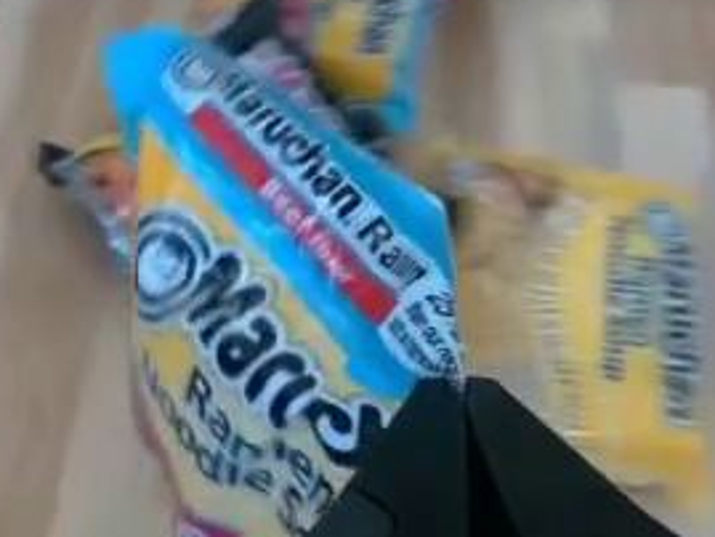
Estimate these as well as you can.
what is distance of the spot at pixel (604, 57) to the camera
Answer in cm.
The camera is 43 centimetres from the spot at pixel (604, 57).
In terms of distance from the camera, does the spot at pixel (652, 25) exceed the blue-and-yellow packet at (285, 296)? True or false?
True.
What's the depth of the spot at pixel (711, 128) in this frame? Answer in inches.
Roughly 16 inches.
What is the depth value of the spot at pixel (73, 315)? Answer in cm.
It's roughly 34 centimetres from the lens.
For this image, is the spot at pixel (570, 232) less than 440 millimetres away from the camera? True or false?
True.
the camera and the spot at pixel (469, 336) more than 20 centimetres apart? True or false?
True.
